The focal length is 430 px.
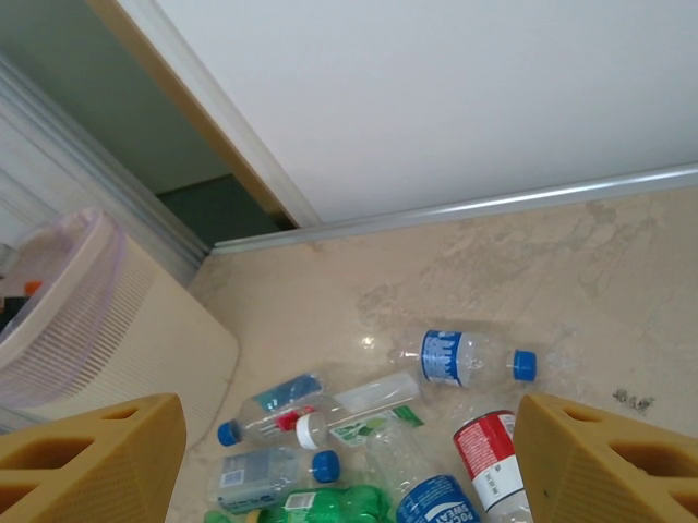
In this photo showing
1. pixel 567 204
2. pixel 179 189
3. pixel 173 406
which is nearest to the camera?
pixel 173 406

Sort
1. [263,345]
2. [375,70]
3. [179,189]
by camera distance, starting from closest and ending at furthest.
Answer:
[375,70] → [263,345] → [179,189]

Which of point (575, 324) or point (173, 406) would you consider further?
point (575, 324)

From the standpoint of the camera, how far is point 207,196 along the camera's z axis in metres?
3.142

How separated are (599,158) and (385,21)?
1.173ft

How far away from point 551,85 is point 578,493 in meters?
0.596

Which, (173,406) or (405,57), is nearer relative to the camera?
(173,406)

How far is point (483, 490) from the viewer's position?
35.4 cm

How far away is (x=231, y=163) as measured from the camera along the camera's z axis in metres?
0.863

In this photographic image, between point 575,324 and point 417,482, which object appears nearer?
point 417,482

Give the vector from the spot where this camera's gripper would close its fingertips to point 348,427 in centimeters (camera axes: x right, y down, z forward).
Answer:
(0.2, 14.9, 37.0)

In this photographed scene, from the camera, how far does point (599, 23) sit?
48.4 centimetres

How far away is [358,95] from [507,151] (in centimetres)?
24.4

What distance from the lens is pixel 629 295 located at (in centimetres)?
45.6

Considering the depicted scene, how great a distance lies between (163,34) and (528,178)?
618 mm

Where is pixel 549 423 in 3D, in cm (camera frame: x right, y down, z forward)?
(3.8, 3.0, 7.9)

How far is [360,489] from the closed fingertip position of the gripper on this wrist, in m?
0.376

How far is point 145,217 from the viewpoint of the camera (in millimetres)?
906

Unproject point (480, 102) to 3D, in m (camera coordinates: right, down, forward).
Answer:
(0.189, -0.220, 0.603)

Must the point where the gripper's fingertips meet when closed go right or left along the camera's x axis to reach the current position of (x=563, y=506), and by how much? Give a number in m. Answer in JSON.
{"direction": "right", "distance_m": 0.037}

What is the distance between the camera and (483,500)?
1.161 ft

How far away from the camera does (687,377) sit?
1.263 feet

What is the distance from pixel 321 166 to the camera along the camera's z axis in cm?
79.8

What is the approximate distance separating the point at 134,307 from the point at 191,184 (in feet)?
9.652

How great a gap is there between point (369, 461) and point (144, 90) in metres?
2.835

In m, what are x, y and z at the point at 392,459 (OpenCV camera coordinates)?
(0.044, 0.192, 0.409)

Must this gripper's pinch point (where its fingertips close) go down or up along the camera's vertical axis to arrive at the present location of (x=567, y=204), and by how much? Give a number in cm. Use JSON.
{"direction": "up", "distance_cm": 10.7}
